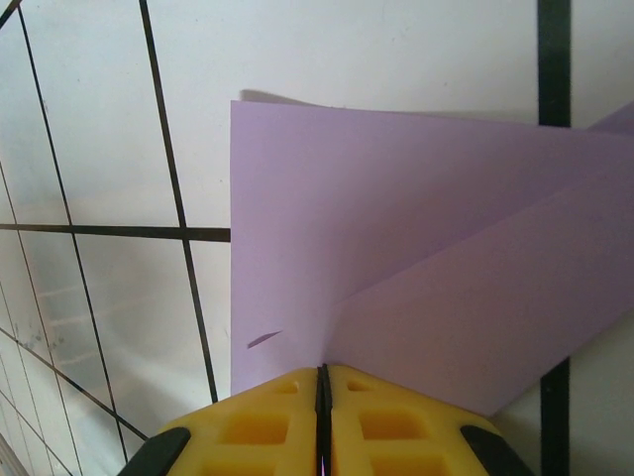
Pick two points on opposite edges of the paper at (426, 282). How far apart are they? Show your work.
Real span ≈ 5.1 cm
Endpoints: (419, 390), (439, 118)
Span in pixels = sqrt((439 - 419)^2 + (390 - 118)^2) = 273 px
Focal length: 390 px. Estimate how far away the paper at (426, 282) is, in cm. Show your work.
Depth = focal length * real span / span in pixels = 390 * 5.1 / 273 = 7.3 cm
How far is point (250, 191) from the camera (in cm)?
9.6
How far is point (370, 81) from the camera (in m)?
0.070
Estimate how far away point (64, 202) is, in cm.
18.4
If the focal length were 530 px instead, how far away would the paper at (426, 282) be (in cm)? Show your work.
Depth = focal length * real span / span in pixels = 530 * 5.1 / 273 = 9.9 cm
